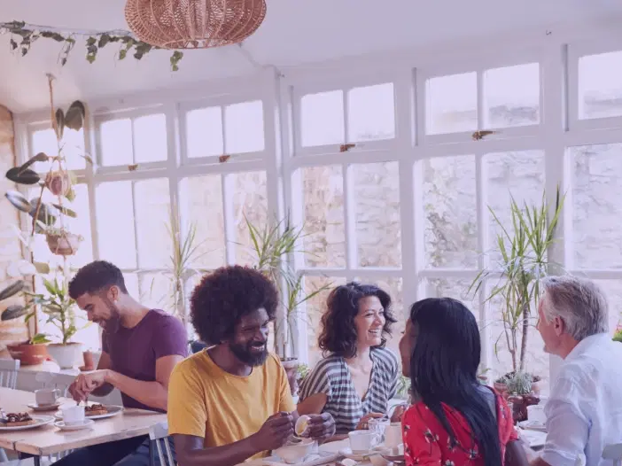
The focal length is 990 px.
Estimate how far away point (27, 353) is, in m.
7.047
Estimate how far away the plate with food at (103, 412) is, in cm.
432.0
